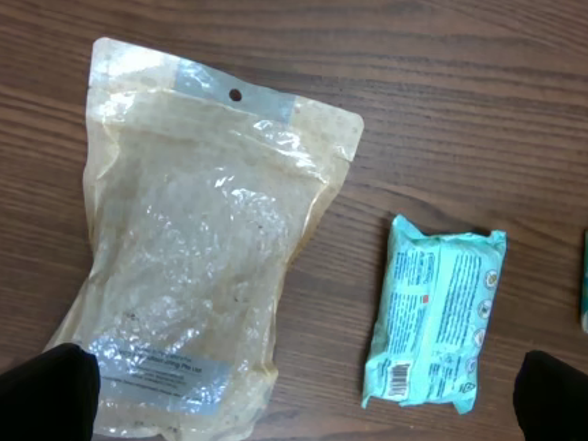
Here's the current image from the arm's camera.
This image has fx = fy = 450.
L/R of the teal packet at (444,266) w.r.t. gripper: Right
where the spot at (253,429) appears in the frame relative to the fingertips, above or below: Below
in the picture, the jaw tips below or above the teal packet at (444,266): Below
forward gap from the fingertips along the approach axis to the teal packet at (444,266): 0.16 m
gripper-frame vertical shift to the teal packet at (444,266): 0.08 m down
